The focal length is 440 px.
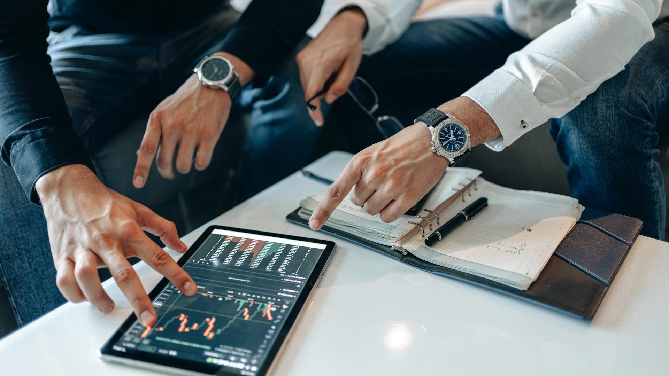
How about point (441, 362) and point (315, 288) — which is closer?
point (441, 362)

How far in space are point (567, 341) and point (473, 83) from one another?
908 mm

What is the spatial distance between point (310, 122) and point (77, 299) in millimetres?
799

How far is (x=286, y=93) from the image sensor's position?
47.0 inches

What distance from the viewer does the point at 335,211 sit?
0.77m

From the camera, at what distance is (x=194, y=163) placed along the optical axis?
3.29ft

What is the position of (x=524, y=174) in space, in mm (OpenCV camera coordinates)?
(450, -31, 1031)

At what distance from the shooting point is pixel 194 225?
51.3 inches

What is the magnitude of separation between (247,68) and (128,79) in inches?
13.2

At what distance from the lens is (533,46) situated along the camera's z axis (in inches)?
30.9

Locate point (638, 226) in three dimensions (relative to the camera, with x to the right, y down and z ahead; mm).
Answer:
(482, 62, 691)

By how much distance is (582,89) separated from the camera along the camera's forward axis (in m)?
0.79

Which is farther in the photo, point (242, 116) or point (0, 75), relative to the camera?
point (242, 116)

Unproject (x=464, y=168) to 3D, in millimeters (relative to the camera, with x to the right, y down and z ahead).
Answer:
(262, -39, 873)

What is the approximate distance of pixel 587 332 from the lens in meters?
0.54

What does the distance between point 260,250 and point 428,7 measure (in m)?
1.69

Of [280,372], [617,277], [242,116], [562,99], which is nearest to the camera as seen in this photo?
[280,372]

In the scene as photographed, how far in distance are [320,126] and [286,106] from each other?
0.41 feet

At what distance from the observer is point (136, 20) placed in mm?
1139

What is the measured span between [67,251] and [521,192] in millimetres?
750

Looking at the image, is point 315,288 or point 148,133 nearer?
point 315,288

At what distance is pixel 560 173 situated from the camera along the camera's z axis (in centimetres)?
103

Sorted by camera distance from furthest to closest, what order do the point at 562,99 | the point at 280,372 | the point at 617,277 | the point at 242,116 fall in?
the point at 242,116 > the point at 562,99 > the point at 617,277 > the point at 280,372
